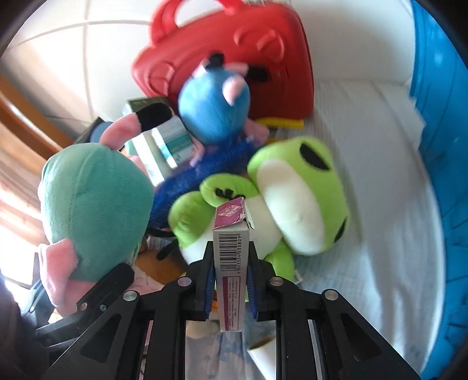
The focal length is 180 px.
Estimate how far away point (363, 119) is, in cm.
30.7
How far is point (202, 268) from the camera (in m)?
0.082
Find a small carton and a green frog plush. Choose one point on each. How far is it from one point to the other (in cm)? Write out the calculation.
Small carton: at (230, 254), depth ≈ 8.4 cm
Green frog plush: at (295, 196), depth ≈ 18.5 cm
Offset across the image ≈ 7.6 cm
Depth offset = 18.5 - 8.4 = 10.1 cm
Distance = √(offset across the image² + depth offset²) = √(7.6² + 10.1²) = 12.6 cm
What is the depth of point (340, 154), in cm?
29.8
